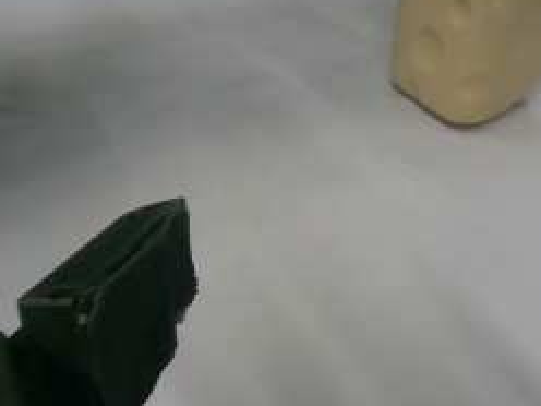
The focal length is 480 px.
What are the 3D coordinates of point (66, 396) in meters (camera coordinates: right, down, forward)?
(-0.027, 0.026, 0.068)

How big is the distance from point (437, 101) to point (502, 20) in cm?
6.6

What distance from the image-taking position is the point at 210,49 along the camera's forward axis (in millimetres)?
384

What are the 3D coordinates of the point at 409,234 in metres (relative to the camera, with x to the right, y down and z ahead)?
(0.074, 0.017, 0.244)

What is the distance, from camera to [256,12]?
1.399 feet

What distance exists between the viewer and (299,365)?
20.1cm

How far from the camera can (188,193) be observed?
0.906 feet

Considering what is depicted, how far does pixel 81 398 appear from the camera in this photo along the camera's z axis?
0.223 ft

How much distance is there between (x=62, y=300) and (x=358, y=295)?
0.174m

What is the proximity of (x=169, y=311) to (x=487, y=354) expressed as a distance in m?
0.164

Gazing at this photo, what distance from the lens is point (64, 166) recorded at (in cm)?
29.8

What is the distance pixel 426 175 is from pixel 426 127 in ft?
0.154

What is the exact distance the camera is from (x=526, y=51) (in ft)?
0.875

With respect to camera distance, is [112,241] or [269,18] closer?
[112,241]

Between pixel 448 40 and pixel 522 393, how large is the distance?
19.2 centimetres

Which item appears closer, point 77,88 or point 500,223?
point 500,223

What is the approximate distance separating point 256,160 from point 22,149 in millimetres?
143

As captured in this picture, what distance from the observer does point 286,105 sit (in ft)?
1.077

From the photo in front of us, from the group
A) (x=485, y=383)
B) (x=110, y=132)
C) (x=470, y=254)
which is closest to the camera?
(x=485, y=383)

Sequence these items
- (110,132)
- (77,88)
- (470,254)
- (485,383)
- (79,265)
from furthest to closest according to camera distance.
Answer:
(77,88), (110,132), (470,254), (485,383), (79,265)

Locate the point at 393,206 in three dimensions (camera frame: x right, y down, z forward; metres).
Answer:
(0.069, 0.002, 0.258)

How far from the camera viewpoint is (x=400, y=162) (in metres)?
0.283

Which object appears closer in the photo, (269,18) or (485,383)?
(485,383)
